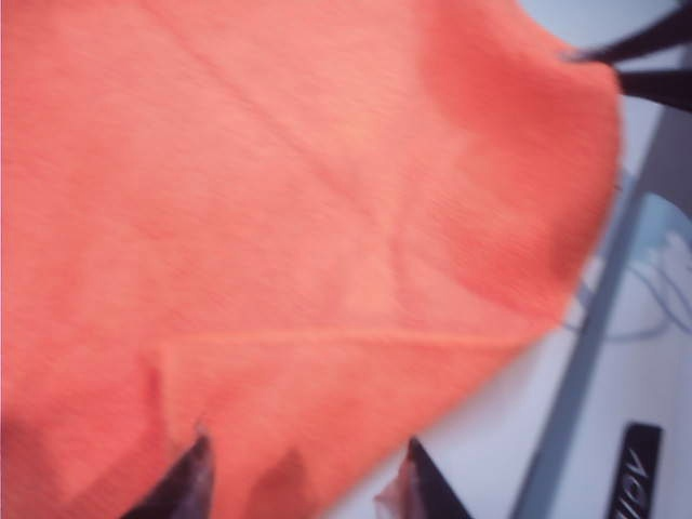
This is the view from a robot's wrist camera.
In this picture, how far from the camera is the cloth seen at <280, 215>? I need it in mm. Answer in JSON. -> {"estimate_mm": 191}
The cloth seen at <280, 215>: lateral and vertical shift needed to align the TCP? I need it in mm. Answer in JSON. Count right and up as positive. -> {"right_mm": -21, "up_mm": 2}
